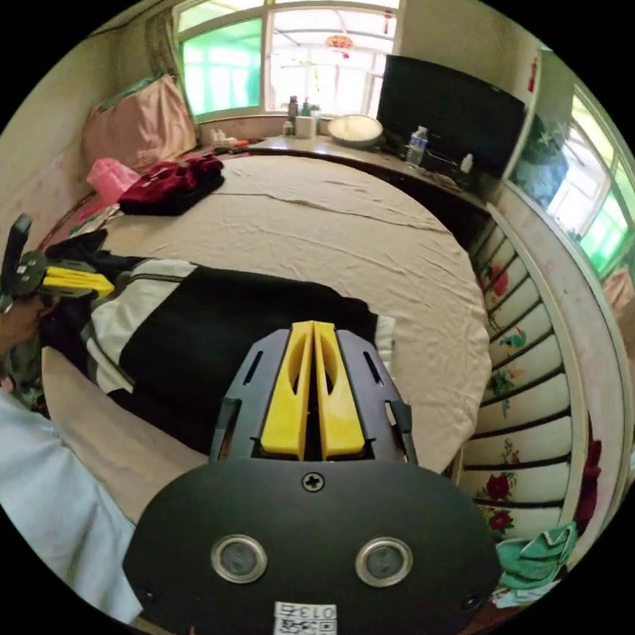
Please report the distance between the lens and the surface at (326, 265). Tell me briefly.
Answer:
About 38.5 cm from the camera.
Please report the distance between the lens and the surface at (170, 207). Tell me briefly.
Answer:
About 43.0 cm from the camera.
Please report the distance between the lens and the surface at (152, 316). Tell me briefly.
Answer:
About 21.6 cm from the camera.
Please report the distance between the lens and the surface at (337, 308). Tell me briefly.
Answer:
About 27.4 cm from the camera.
Please report the distance between the lens and the surface at (421, 413). Tell me briefly.
Answer:
About 25.0 cm from the camera.
Please report the distance between the lens and the surface at (462, 231). Tell me briefly.
Answer:
About 87.2 cm from the camera.
